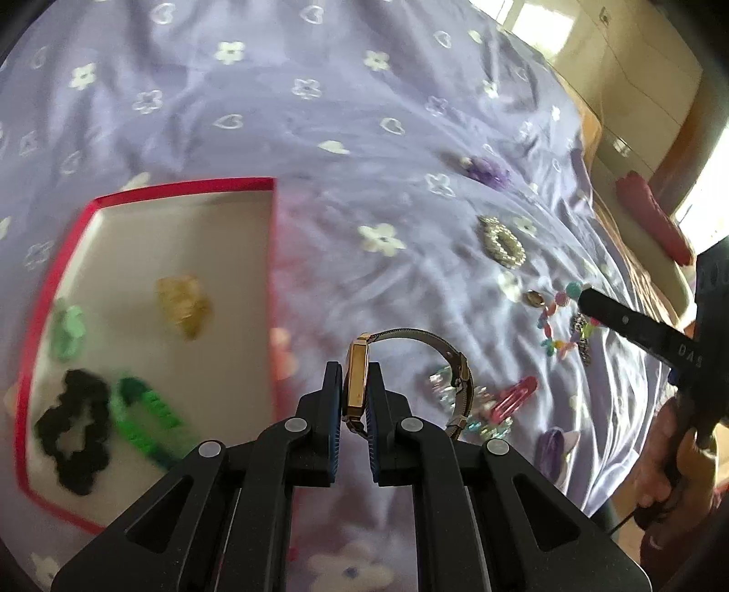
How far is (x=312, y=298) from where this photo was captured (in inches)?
8.16

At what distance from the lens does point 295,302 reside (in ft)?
0.664

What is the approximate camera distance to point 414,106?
41.5cm

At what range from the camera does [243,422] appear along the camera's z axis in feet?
0.485

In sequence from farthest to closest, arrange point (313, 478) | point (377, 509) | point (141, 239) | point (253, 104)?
point (253, 104) > point (141, 239) > point (377, 509) > point (313, 478)

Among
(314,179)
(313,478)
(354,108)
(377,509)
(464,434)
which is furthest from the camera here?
(354,108)

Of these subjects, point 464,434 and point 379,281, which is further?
point 379,281

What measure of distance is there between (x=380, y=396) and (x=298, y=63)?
1.559 ft

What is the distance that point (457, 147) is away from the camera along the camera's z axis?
41.7cm

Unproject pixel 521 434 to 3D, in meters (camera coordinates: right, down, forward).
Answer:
(0.129, 0.103, 0.167)

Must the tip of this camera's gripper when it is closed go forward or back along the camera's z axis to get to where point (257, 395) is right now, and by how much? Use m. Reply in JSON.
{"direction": "forward", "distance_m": 0.028}

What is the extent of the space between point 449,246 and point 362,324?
0.133 m

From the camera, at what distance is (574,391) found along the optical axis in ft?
0.638

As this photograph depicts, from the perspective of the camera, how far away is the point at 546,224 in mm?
378

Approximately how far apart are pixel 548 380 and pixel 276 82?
0.514 m

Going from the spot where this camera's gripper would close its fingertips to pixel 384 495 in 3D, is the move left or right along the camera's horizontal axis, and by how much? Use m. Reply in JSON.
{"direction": "right", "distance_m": 0.020}

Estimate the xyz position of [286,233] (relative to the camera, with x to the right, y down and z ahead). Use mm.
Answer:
(-57, -58, 237)

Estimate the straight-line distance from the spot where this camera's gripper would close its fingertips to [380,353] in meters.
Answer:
0.066

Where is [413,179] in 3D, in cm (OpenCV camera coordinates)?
(7.5, -14.7, 31.7)

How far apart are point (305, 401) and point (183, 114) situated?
403mm

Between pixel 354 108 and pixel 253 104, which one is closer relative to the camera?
pixel 253 104

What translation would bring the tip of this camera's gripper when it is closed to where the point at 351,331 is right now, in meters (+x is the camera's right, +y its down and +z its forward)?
(0.001, -0.012, 0.068)

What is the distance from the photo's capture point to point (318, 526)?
11.9 centimetres

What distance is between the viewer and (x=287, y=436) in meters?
0.073

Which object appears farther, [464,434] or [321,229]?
[321,229]

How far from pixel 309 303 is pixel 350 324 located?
0.110 ft

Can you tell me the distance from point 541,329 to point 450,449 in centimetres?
24.3
